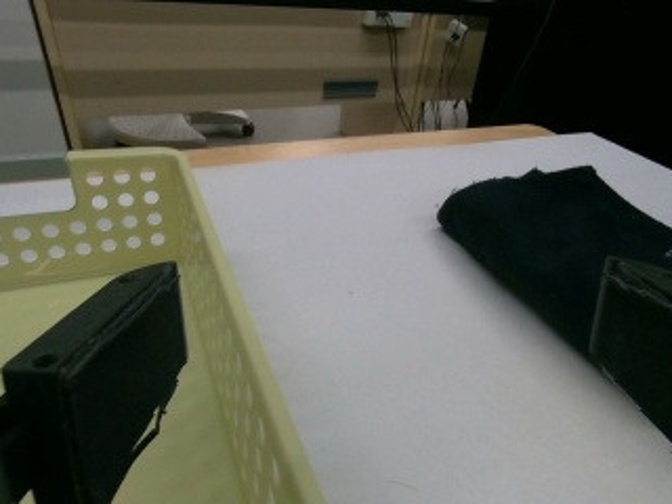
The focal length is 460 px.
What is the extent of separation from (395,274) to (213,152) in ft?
0.985

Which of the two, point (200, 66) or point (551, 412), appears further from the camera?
point (200, 66)

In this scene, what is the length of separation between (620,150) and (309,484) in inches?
25.98

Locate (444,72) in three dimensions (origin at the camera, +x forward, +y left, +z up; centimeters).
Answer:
(169.1, -40.3, 67.0)

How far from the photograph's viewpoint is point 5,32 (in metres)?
1.095

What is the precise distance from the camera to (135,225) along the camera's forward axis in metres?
0.306

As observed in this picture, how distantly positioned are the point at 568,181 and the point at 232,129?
1.895 metres

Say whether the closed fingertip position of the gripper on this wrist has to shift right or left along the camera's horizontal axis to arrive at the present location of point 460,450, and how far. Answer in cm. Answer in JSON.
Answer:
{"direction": "right", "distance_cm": 5.1}

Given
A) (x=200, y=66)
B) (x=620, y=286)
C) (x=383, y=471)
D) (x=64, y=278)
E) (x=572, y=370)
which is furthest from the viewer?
(x=200, y=66)

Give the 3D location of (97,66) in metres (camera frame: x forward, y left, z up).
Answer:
(1.236, 0.647, 0.505)

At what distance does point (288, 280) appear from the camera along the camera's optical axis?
323 millimetres

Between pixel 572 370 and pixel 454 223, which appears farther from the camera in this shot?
pixel 454 223

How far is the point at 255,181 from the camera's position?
1.456 ft

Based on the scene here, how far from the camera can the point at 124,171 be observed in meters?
0.286

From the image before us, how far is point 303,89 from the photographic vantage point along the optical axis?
1.518 m

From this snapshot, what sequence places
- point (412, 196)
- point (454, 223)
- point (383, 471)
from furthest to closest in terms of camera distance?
point (412, 196) > point (454, 223) > point (383, 471)

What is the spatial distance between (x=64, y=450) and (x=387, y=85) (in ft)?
5.618

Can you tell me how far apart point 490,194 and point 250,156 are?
291mm

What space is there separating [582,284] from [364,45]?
4.693 feet

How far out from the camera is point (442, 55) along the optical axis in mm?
1642

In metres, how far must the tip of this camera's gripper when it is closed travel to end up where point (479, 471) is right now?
0.153

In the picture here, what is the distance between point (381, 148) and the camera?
1.952 feet

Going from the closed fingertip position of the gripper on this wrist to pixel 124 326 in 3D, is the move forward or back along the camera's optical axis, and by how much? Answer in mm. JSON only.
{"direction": "back", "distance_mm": 40}

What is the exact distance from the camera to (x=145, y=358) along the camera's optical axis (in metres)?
0.079

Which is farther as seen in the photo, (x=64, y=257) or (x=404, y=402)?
(x=64, y=257)

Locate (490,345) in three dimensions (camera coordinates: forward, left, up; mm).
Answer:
(286, -97, -59)

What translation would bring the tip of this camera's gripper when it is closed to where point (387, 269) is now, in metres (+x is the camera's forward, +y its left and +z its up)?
(0.229, -0.028, -0.006)
